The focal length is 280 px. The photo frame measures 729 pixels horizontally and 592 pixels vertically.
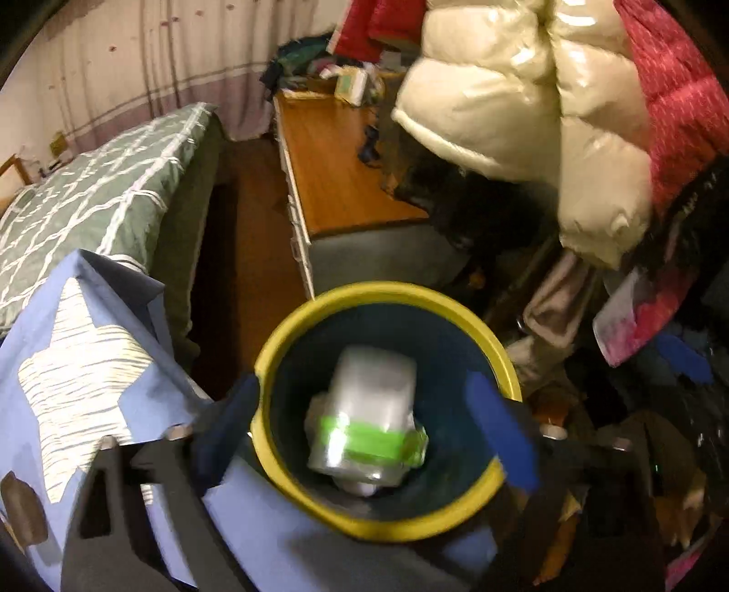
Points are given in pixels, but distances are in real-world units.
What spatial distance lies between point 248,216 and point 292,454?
5.070 feet

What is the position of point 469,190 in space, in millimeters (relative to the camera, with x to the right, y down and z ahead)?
(138, -141, 322)

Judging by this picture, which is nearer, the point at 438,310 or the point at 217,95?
the point at 438,310

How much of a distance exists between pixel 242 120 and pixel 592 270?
2763 millimetres

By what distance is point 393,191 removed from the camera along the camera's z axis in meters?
0.584

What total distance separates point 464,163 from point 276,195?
1.609 meters

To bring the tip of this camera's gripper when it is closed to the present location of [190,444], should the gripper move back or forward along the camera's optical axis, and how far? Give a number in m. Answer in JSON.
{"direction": "back", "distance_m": 0.067}

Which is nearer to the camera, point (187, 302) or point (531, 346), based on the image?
point (531, 346)

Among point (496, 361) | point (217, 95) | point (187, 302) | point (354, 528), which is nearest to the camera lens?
point (354, 528)

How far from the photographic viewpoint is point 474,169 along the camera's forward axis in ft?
0.873

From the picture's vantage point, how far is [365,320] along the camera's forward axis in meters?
0.300

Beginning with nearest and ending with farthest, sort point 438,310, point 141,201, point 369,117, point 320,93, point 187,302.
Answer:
point 438,310 < point 141,201 < point 187,302 < point 369,117 < point 320,93

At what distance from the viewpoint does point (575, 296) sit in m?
0.265

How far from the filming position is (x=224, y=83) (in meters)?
1.685

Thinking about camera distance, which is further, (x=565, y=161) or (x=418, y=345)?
(x=418, y=345)

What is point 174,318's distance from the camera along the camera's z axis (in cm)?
67.9

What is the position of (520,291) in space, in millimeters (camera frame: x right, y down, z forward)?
(265, -15, 416)

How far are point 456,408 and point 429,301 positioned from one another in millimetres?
125

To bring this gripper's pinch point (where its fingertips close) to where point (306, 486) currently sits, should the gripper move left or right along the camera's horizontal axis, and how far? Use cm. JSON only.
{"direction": "left", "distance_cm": 4.5}

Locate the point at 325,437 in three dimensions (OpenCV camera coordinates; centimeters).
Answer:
(-3.6, 13.6, 25.4)

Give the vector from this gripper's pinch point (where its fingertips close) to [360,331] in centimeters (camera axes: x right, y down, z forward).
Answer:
(-0.1, 0.0, 17.6)

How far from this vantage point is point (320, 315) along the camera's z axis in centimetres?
26.5

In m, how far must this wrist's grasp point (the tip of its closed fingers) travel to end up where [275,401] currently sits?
0.137

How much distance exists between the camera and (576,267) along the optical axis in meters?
0.254

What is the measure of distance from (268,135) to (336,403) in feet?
9.156

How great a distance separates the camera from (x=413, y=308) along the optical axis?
0.948 ft

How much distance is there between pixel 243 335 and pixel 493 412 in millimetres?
1104
